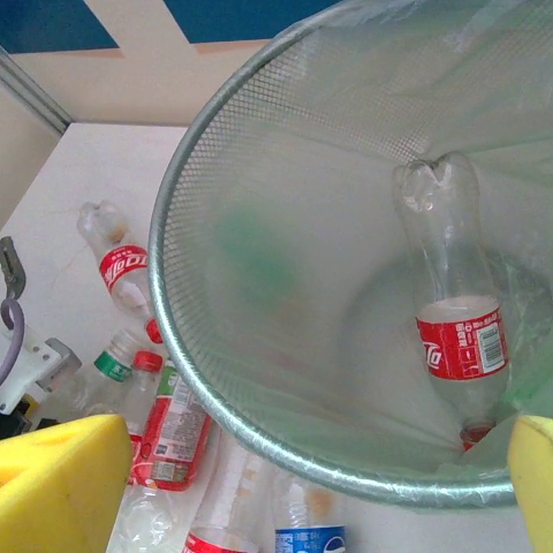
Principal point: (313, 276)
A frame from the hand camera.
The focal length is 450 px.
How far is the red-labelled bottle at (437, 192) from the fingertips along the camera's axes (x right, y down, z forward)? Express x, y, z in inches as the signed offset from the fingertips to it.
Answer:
3.4, -3.6, 8.8
